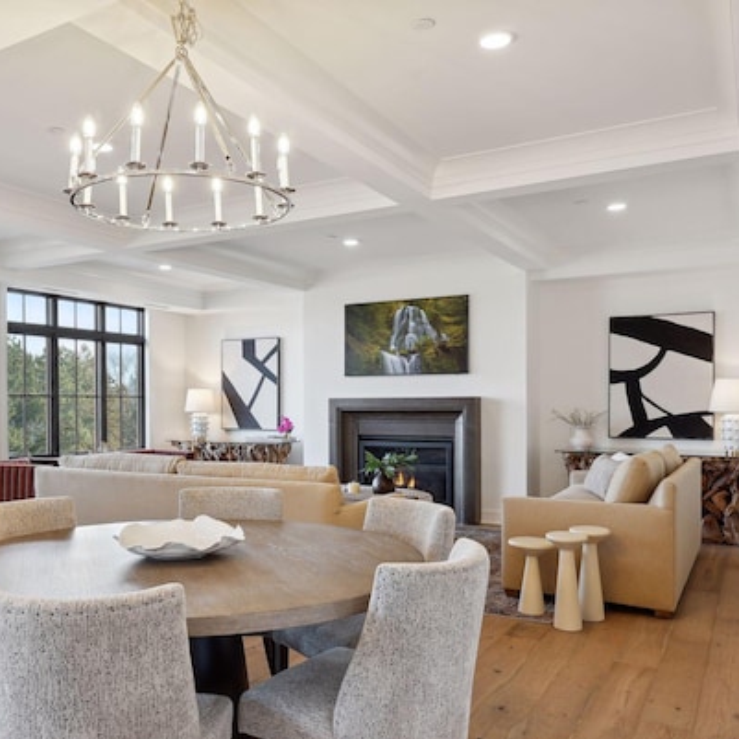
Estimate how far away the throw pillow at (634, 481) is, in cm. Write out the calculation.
Endpoints: (650, 455), (620, 503)
Physical size ~ 33.0 cm
Size in pixels = sqrt((650 - 620)**2 + (503 - 455)**2) = 57 px
Focal length ~ 770 px
Distance = focal length * physical size / size in pixels = 770 * 33.0 / 57 = 445.8 cm
